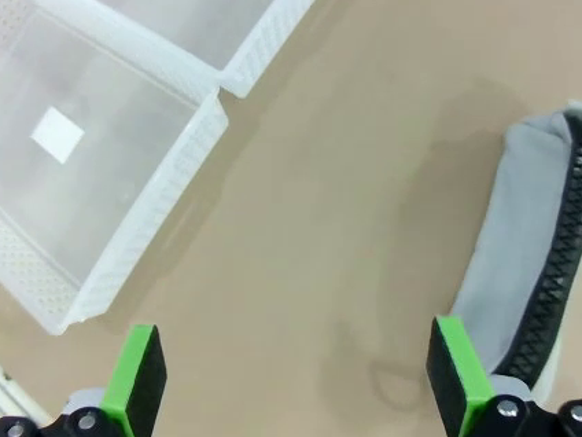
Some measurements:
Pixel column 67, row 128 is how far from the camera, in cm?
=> 42.0
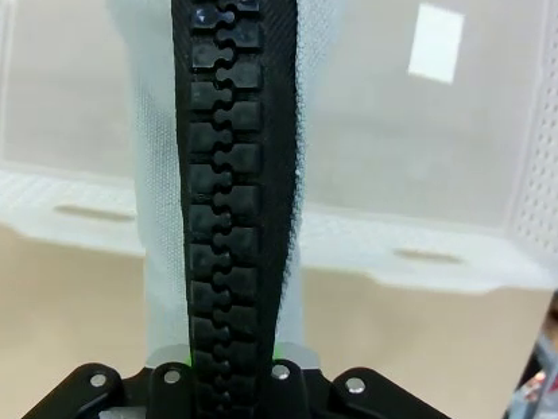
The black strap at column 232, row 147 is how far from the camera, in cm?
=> 8.7
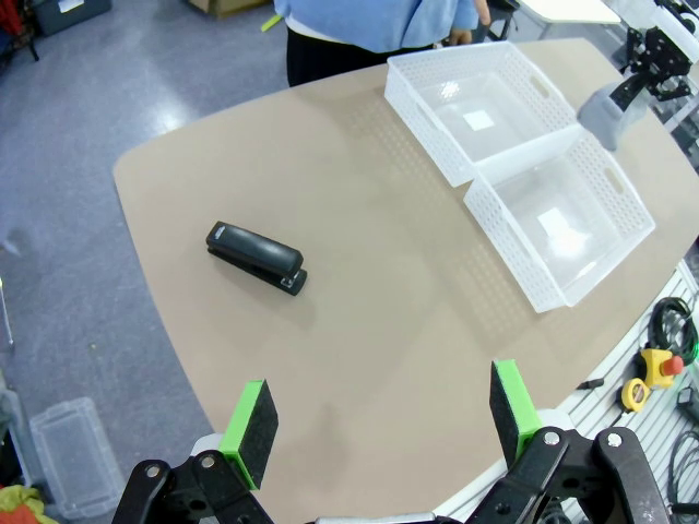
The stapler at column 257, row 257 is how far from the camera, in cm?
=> 40.6
